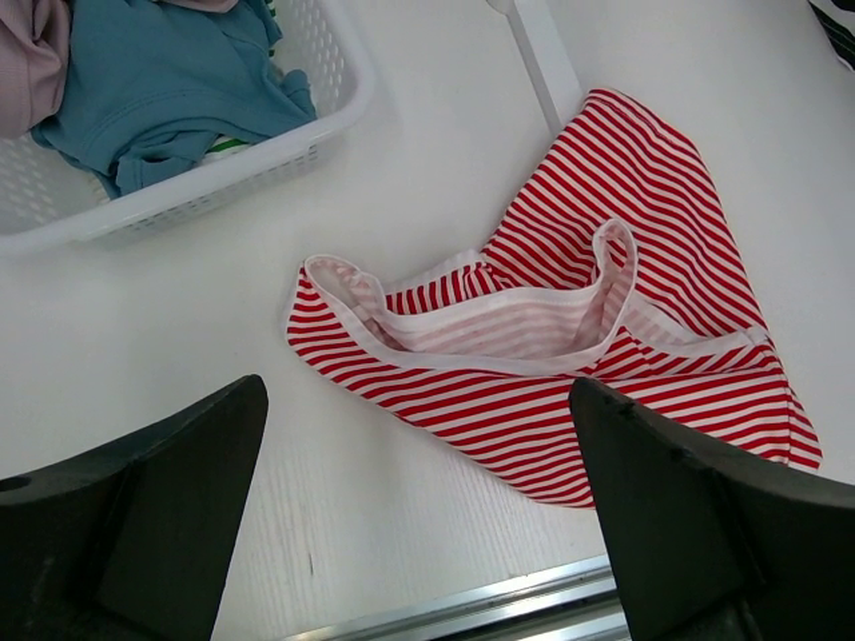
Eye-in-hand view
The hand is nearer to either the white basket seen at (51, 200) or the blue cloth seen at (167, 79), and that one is the blue cloth.
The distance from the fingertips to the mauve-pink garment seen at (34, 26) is 35.0 centimeters.
